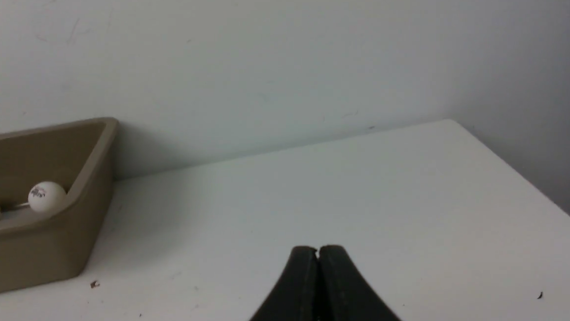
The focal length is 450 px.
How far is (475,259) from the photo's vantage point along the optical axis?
0.384 meters

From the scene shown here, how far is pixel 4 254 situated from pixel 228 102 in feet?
0.981

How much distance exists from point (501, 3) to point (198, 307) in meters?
0.516

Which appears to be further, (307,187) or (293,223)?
(307,187)

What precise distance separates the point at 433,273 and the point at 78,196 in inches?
12.36

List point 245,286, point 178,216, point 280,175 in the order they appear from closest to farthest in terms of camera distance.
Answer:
point 245,286 → point 178,216 → point 280,175

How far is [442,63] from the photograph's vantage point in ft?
1.968

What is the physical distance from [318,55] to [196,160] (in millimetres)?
219

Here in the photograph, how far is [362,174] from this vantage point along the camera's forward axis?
21.04 inches

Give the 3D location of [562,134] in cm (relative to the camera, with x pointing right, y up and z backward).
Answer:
(43.2, 4.1, -68.2)

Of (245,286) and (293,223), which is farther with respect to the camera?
(293,223)

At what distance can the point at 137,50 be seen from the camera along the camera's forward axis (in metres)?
0.545

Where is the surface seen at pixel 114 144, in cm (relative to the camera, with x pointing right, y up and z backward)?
(-22.4, 2.1, -60.0)

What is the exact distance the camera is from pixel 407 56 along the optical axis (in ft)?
1.933

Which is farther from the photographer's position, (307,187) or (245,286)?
(307,187)

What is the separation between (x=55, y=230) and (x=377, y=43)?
421mm

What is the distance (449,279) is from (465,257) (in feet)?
0.105

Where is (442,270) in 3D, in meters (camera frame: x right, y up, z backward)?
(0.135, -0.094, -0.378)

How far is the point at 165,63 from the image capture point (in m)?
0.556

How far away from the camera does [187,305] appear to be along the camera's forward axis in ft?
1.271

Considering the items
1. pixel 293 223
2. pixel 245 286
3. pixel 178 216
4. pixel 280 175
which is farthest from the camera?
pixel 280 175

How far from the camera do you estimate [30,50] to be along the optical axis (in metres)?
0.531

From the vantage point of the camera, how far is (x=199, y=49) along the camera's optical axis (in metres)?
0.552
